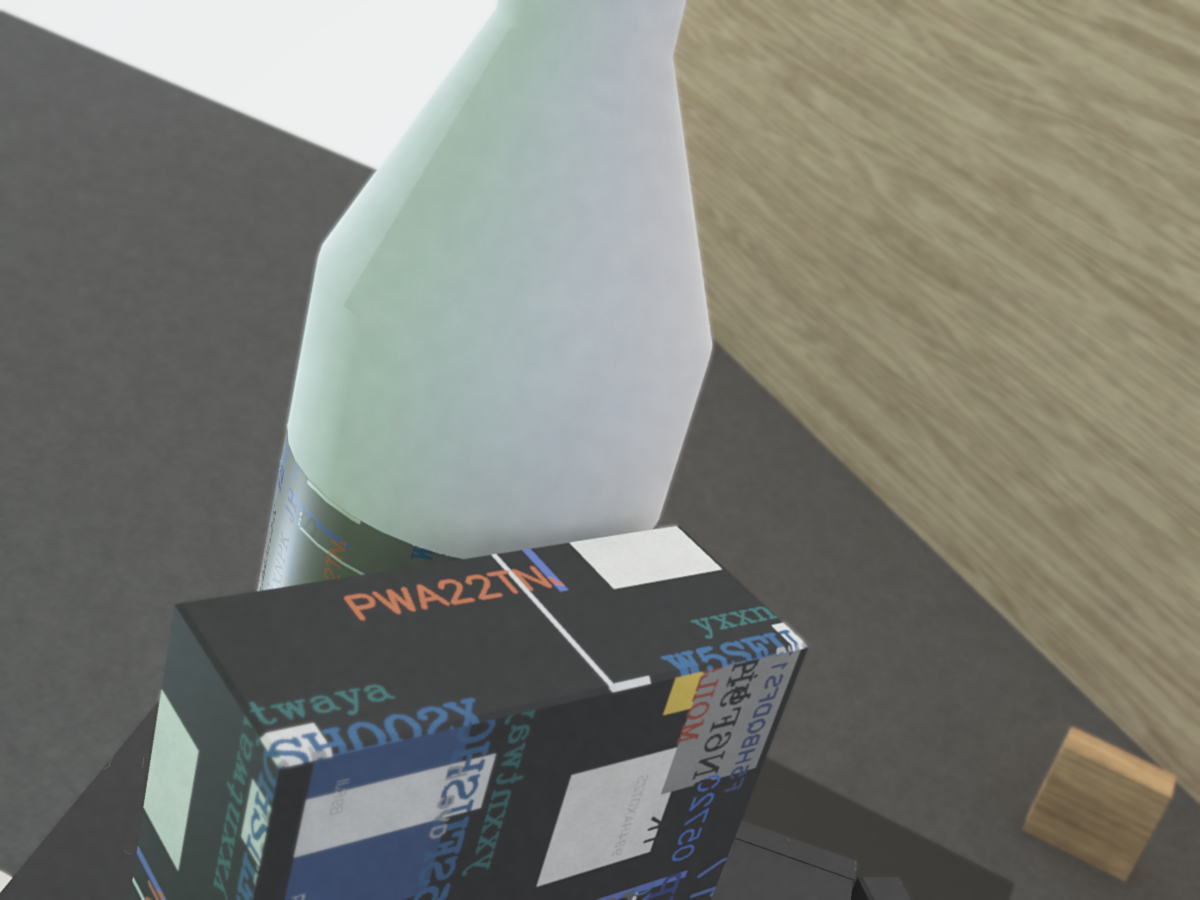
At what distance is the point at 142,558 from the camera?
3104 mm

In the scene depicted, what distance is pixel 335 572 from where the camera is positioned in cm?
29.2

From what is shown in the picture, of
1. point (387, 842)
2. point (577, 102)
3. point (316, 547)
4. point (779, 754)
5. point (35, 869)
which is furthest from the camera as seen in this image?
point (779, 754)

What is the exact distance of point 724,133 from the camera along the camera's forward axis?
4702 millimetres

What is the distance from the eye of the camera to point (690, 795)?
0.272 m

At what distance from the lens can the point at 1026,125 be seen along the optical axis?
11.999ft

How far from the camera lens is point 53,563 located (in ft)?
9.907

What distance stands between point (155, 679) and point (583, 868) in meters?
2.680

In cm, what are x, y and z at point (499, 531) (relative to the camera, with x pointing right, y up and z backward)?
(-1.8, -1.4, -28.0)

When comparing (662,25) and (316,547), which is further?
(316,547)

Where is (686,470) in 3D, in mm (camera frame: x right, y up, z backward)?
(218, -52, -3995)

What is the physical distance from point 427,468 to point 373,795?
6.9cm

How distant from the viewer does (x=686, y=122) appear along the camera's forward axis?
191.95 inches

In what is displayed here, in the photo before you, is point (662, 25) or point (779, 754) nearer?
point (662, 25)

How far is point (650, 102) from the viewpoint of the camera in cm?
26.9

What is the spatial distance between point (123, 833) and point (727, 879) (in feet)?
0.545

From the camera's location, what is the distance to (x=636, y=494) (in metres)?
0.291

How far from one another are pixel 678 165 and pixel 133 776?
0.808 ft

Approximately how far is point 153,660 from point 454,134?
272.9 cm

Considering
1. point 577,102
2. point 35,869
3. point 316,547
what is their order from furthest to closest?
point 35,869 > point 316,547 > point 577,102

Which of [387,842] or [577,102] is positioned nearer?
[387,842]

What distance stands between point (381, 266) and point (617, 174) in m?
0.044

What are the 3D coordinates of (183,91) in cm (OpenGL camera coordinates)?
(-144.7, 124.5, -549.8)
